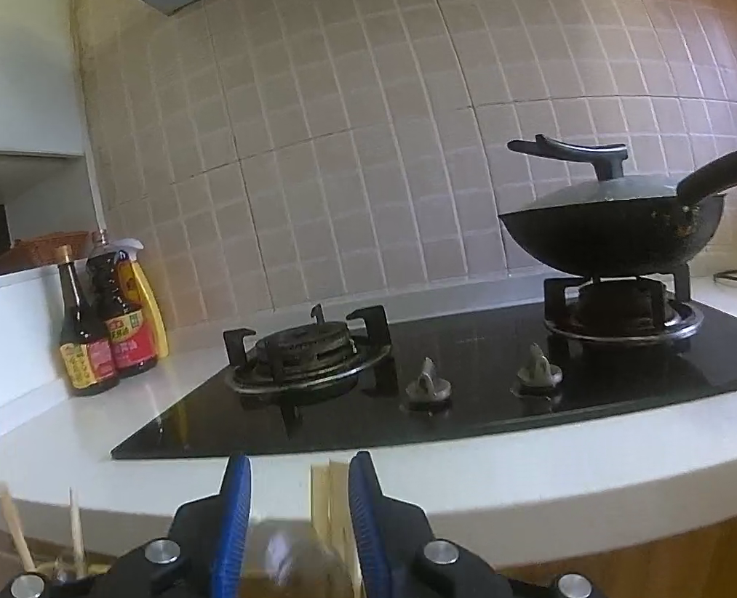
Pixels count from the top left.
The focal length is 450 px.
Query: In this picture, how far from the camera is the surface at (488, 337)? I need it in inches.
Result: approximately 21.7 in
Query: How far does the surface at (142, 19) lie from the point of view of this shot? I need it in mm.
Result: approximately 797 mm
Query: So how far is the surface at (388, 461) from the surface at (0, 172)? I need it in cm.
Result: approximately 96.5 cm
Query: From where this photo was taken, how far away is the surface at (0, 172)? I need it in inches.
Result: approximately 27.2 in
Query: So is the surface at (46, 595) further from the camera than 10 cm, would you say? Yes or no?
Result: no
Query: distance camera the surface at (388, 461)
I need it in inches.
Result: approximately 12.0 in
